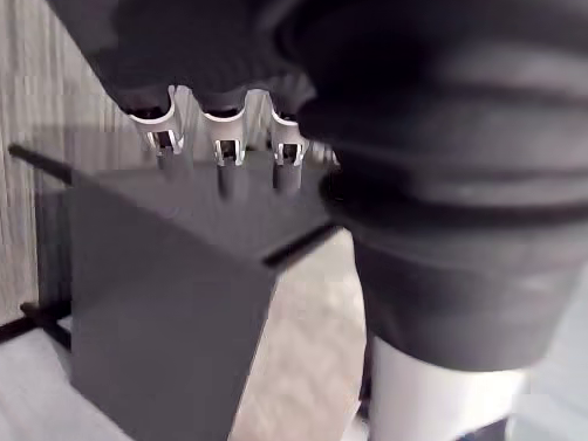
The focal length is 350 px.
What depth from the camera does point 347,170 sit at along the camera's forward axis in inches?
2.53

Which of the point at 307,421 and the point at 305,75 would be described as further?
the point at 307,421

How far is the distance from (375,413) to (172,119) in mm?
120

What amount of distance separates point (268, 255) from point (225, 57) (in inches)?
13.81

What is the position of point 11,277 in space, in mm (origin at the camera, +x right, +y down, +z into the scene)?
(-635, 129, 762)

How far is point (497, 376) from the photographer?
0.066 meters

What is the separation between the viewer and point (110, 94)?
101 millimetres

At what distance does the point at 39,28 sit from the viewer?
63.6cm

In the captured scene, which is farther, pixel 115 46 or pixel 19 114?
pixel 19 114

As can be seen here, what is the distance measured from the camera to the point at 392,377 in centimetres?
7.3

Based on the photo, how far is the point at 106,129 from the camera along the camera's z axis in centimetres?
83.6

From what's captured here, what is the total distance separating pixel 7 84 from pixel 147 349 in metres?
0.534

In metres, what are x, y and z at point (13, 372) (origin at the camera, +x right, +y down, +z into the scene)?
(-0.533, 0.289, 0.635)

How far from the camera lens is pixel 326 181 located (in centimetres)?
7.9

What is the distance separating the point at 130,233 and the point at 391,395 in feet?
1.552

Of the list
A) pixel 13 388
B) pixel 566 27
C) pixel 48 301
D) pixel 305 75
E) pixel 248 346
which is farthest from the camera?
pixel 48 301

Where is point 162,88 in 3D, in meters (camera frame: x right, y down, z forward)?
(-0.037, -0.037, 0.099)

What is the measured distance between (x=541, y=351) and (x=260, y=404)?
1.524 ft

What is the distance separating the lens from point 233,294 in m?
0.433

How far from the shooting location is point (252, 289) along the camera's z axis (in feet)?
1.374

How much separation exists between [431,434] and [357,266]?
38 mm

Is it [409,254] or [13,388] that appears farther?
[13,388]

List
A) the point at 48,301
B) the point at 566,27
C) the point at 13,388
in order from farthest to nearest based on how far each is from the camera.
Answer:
1. the point at 48,301
2. the point at 13,388
3. the point at 566,27
